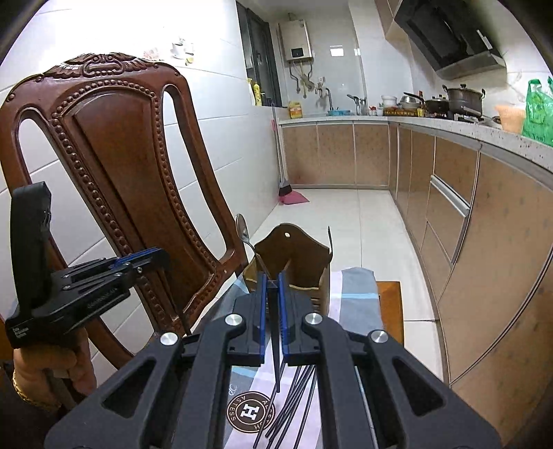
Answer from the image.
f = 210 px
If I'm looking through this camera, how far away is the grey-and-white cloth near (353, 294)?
16.6 inches

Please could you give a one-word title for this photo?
Kitchen

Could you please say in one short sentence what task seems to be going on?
Someone seems to be using a hand-held gripper to handle utensils at a table in a kitchen.

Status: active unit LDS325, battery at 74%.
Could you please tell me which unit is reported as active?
The active unit is LDS325.

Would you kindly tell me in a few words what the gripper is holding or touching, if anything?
Apparently a dark, thin utensil

